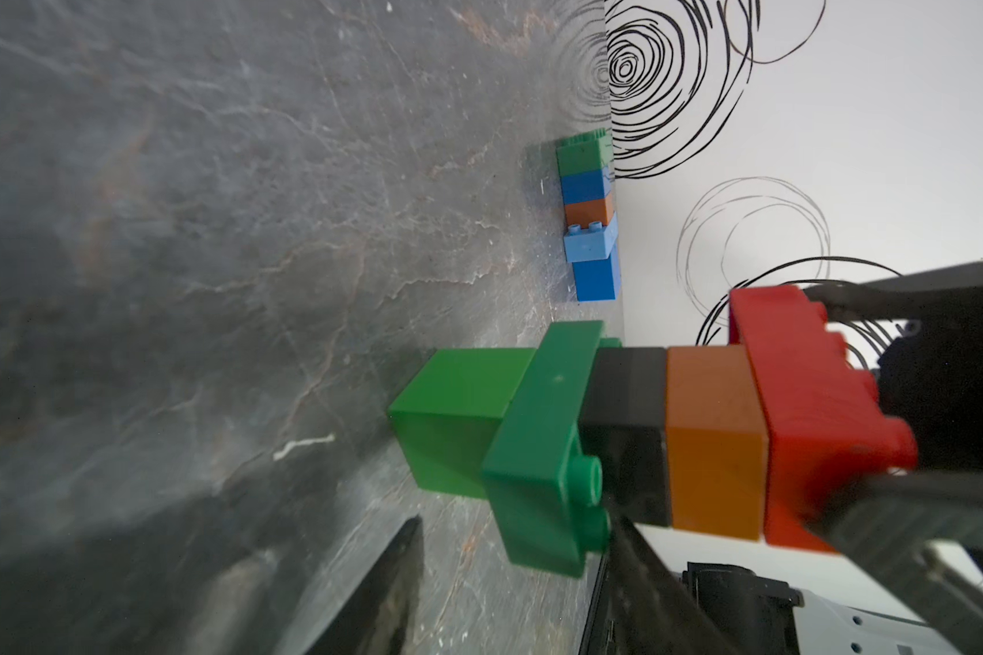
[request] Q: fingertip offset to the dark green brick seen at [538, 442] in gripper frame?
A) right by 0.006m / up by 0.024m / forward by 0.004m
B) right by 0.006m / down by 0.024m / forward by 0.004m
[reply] A
